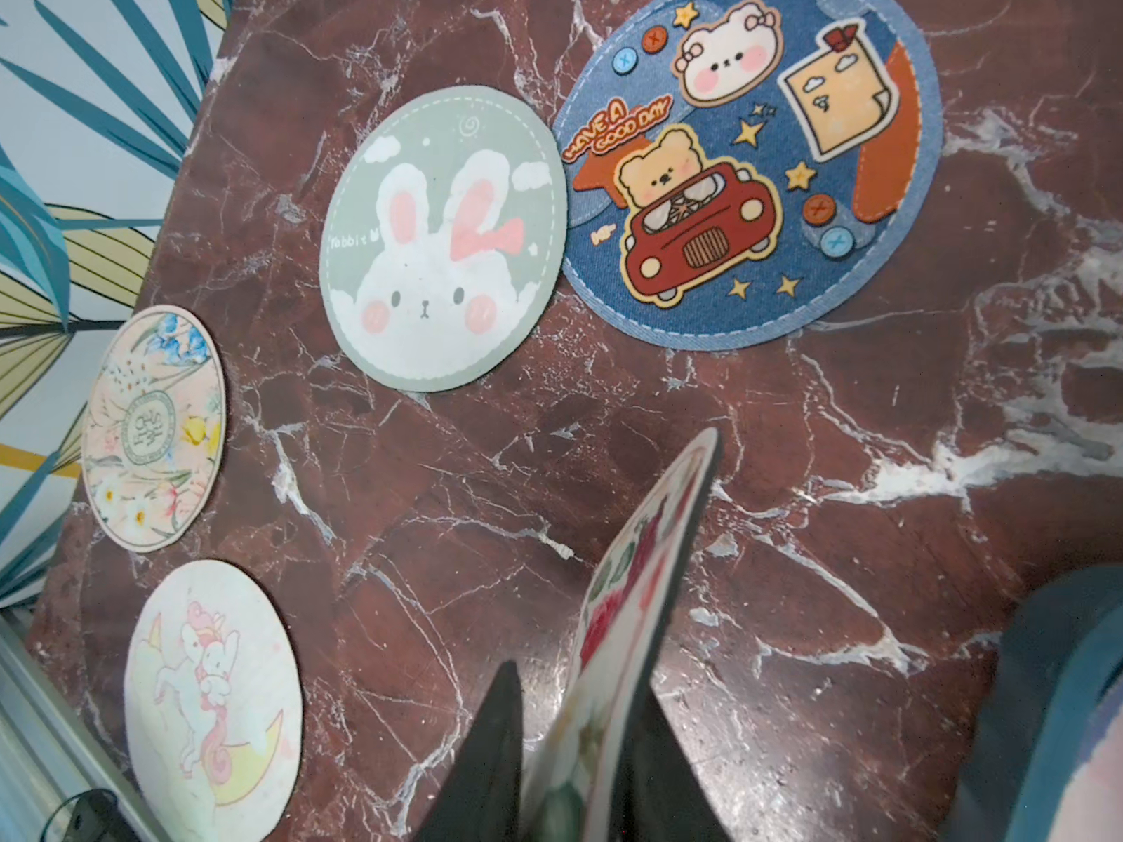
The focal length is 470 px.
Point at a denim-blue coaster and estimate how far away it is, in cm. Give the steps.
Position in the image: (750, 175)
Endpoints: (565, 175), (932, 175)
Apparent size = 932 - 565 = 367 px
Physical size ≈ 16.9 cm
Depth = focal length · physical size / apparent size = 470 · 16.9 / 367 = 21.6 cm
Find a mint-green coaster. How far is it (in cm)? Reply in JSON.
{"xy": [443, 238], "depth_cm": 28.7}
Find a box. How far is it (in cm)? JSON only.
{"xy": [1041, 640], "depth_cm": 14.1}
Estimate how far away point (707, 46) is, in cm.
23.8
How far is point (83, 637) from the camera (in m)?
0.38
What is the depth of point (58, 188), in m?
0.38
